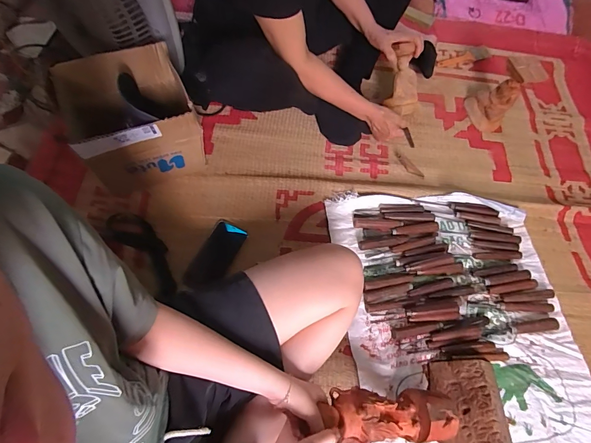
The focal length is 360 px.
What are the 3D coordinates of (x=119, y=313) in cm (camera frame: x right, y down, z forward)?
(-18.1, 9.5, 37.2)

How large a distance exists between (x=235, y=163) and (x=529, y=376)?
78.5cm

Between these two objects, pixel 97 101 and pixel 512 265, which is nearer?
pixel 97 101

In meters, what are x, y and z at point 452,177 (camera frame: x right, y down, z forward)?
(0.406, -0.114, 0.935)

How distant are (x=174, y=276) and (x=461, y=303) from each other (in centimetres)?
61.6

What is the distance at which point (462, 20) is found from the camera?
1.22 meters

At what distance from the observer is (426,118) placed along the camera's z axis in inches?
39.67

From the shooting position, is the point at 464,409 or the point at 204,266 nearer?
the point at 464,409

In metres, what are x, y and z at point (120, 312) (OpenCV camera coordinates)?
(-0.180, 0.094, 0.372)

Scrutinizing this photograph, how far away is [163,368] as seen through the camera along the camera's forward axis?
476mm

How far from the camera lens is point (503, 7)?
4.107 feet

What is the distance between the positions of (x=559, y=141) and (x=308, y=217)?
0.78m

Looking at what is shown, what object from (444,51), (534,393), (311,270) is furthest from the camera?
(444,51)

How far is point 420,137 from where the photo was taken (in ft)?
3.24

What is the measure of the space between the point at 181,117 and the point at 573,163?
3.362 ft

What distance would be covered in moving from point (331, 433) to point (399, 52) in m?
0.83

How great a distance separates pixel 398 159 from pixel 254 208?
15.72 inches

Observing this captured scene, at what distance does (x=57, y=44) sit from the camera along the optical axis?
2.837 feet

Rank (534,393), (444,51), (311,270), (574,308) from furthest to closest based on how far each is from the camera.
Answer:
1. (444,51)
2. (574,308)
3. (534,393)
4. (311,270)

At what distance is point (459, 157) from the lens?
0.97m

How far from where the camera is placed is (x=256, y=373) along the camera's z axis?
523 millimetres

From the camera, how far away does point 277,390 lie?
528 mm

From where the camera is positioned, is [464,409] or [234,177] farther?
[234,177]
